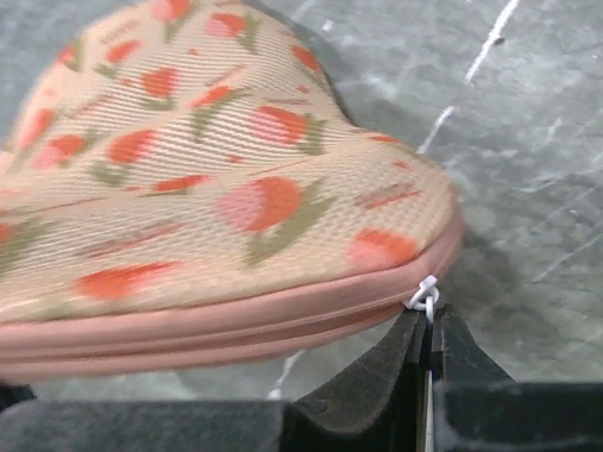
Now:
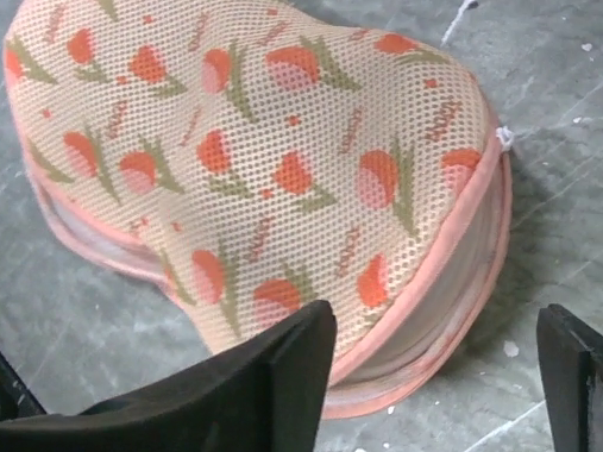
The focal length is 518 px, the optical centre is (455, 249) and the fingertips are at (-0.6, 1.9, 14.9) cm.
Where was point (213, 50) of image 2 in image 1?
[222, 87]
